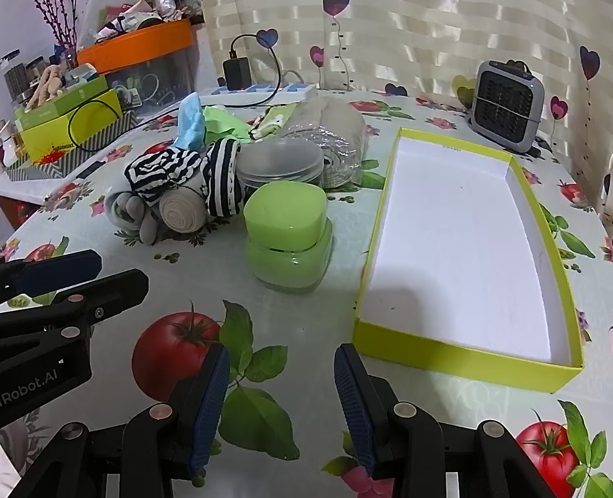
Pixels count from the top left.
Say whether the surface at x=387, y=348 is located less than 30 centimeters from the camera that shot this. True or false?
True

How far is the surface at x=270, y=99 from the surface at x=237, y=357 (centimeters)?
~41.5 centimeters

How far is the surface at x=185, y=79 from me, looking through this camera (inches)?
It's roughly 22.2 inches from the lens.

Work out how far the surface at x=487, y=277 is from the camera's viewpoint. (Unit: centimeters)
Somewhere near 17.7 centimeters.

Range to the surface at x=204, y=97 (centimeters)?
Its depth is about 47.2 centimeters.

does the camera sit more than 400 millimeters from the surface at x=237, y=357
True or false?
False

